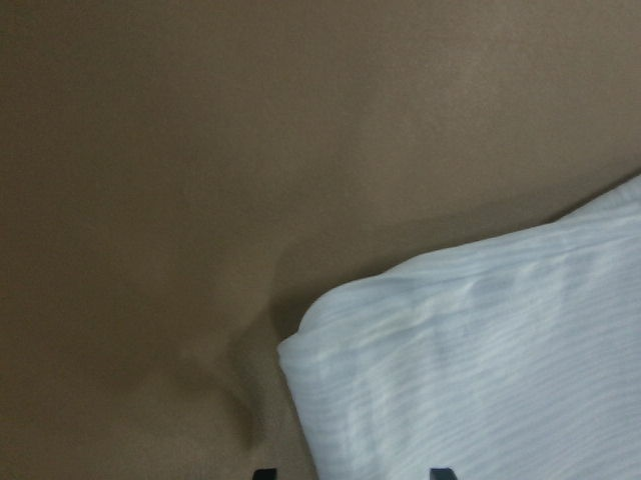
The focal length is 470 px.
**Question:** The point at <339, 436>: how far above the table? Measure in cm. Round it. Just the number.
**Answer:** 2

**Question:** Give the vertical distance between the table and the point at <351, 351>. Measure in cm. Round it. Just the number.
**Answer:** 2

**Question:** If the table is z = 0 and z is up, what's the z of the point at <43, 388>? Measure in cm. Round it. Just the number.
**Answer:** 0

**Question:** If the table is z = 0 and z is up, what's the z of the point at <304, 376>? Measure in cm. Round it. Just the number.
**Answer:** 2

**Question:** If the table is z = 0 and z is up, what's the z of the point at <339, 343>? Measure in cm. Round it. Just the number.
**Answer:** 2

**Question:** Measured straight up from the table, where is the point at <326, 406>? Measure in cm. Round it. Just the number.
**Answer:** 2

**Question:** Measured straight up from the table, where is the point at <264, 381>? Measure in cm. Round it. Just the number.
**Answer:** 0

